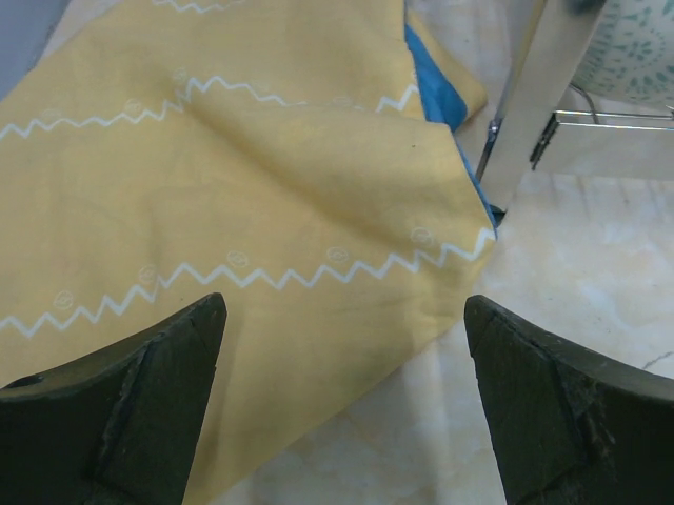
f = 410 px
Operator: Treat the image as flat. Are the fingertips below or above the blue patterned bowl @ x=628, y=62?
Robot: below
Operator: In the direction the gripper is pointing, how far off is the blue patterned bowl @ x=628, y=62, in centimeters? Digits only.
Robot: 8.7
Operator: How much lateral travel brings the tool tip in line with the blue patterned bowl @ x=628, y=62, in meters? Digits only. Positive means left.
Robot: -0.115
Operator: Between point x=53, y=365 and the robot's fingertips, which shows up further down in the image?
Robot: point x=53, y=365
